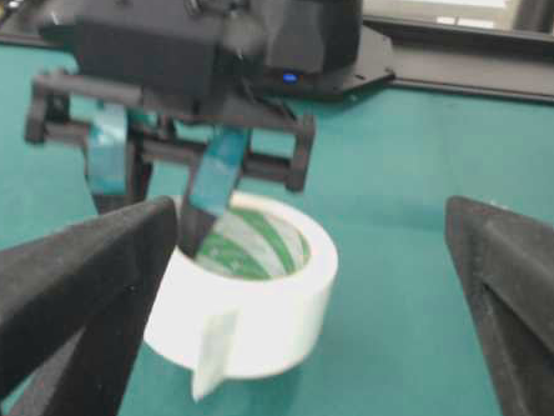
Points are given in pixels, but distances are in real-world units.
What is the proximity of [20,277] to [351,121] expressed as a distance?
2.219 ft

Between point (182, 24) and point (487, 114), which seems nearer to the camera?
point (182, 24)

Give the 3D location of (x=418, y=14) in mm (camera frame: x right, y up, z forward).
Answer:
(233, 318, 1317)

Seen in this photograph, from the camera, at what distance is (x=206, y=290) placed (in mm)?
394

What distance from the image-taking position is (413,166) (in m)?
0.703

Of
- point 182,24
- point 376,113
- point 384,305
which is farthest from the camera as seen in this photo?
point 376,113

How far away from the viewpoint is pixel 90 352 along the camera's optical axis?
12.7cm

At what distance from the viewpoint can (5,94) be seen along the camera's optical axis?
2.491ft

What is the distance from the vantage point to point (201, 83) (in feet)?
1.230

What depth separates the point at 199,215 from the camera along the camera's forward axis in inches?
16.58

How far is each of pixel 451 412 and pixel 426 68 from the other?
51.9 cm

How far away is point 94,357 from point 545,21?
11.370ft

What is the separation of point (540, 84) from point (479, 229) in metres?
0.811

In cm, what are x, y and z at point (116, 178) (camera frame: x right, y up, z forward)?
(-8.3, 1.6, 42.3)

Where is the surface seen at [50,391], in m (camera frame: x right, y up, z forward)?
(-0.033, -0.027, 0.123)

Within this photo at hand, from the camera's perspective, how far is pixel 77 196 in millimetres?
626

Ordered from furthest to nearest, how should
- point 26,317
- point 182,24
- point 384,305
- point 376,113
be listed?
point 376,113, point 384,305, point 182,24, point 26,317

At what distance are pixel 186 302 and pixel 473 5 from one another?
1045mm

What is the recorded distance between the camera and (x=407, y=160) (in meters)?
0.711

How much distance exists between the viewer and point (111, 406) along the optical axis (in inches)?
4.90

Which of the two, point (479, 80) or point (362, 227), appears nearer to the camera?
point (362, 227)

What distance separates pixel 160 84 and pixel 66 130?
0.079 meters

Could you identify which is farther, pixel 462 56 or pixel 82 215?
pixel 462 56
